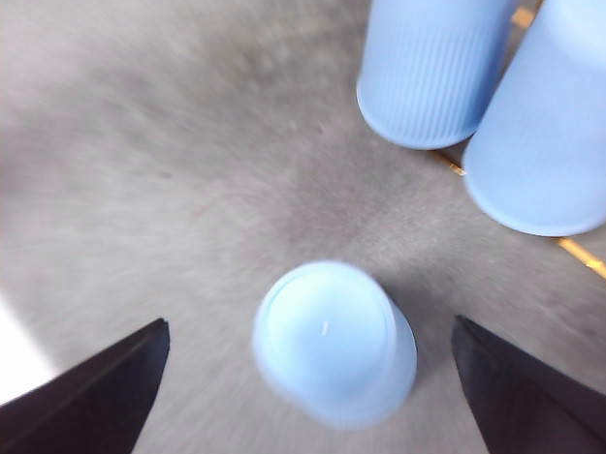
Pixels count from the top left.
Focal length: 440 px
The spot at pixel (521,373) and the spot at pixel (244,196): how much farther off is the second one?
Depth difference is 231 mm.

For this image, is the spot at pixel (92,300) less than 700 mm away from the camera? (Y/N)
Y

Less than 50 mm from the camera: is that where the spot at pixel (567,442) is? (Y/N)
N

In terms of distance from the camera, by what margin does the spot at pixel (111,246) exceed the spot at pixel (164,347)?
About 205 mm further away.

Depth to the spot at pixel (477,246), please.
About 276 mm.

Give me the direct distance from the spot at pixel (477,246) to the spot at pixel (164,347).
About 216 mm.

